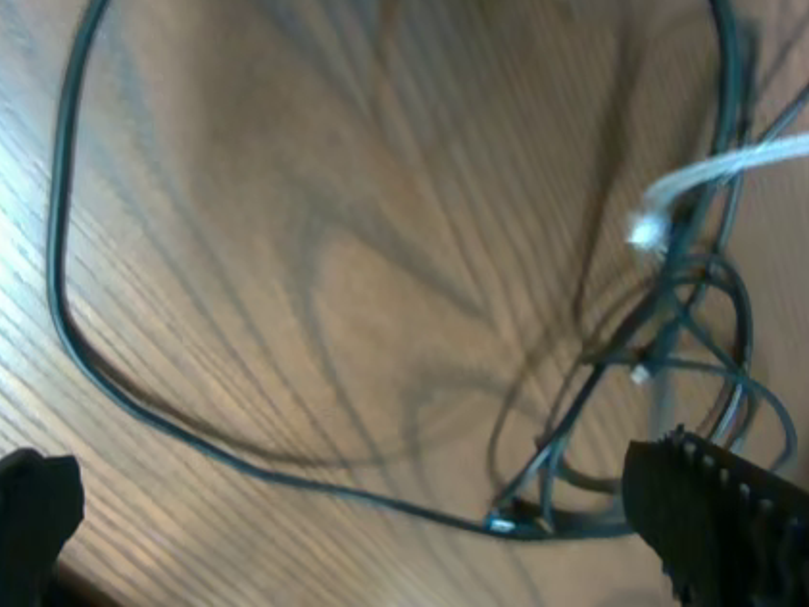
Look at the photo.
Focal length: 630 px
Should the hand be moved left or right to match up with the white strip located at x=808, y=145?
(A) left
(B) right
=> B
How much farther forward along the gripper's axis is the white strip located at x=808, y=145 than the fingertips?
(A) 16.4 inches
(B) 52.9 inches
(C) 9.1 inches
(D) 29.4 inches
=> C
